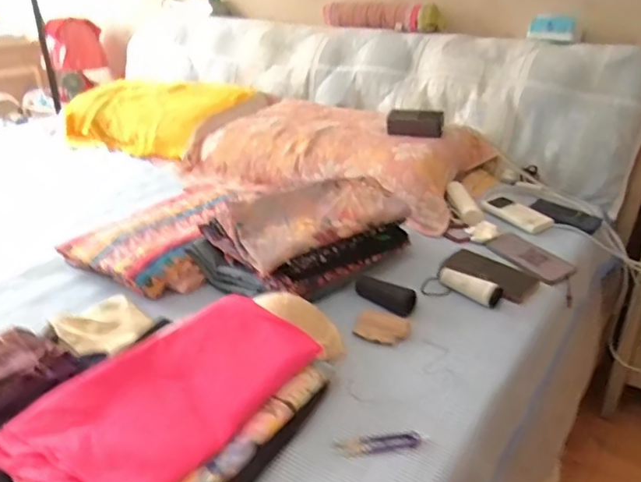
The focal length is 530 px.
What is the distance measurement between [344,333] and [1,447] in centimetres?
42.1

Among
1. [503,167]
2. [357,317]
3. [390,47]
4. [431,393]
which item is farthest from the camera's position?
[390,47]

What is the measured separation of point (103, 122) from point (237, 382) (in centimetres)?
120.7

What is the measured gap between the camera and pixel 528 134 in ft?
4.024

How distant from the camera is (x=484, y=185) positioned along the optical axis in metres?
1.255

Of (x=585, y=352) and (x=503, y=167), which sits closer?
(x=585, y=352)

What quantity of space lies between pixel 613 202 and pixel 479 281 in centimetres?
53.2

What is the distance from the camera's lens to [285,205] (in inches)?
36.08

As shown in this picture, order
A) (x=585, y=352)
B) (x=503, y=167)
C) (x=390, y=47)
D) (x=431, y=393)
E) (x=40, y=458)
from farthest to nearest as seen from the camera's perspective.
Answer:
(x=390, y=47)
(x=503, y=167)
(x=585, y=352)
(x=431, y=393)
(x=40, y=458)

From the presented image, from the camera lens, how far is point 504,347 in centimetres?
77.1

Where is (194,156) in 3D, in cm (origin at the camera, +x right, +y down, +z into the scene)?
(-32.2, -21.7, 140.6)

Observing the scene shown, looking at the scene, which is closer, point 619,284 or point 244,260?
point 244,260

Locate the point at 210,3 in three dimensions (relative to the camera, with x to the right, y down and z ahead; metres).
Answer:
(-0.398, -0.868, 2.009)

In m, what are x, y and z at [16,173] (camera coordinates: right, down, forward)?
(-0.832, -0.184, 1.543)

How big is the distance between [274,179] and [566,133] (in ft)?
2.265

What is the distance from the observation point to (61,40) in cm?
229.0

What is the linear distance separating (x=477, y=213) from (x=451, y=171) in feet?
0.494

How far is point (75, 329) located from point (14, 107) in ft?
5.742

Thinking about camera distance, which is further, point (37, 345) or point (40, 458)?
point (37, 345)

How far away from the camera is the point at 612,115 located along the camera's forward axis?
1.157m

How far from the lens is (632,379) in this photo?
117.9 cm

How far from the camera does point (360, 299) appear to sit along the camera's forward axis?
2.812 ft

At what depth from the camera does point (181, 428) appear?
590 mm
